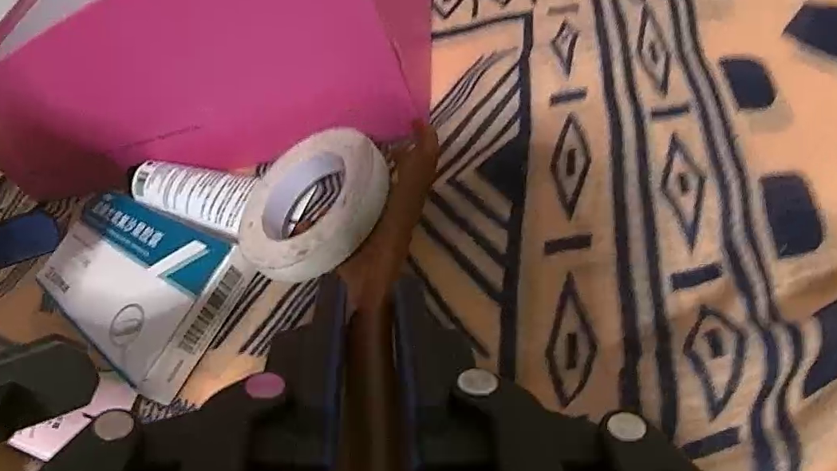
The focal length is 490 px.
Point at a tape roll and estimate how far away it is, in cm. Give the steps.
Pixel: (345, 152)
Edges: (255, 266), (375, 146)
Apparent size = √((375 − 255)² + (266 − 146)²) = 170 px
Real size ≈ 5.8 cm
Depth = focal length × real size ÷ apparent size = 490 × 5.8 ÷ 170 = 16.7 cm
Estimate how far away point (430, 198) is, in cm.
17.8
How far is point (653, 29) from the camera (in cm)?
18.1
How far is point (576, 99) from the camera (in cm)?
18.1
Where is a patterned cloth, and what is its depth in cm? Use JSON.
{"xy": [726, 199], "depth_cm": 12.8}
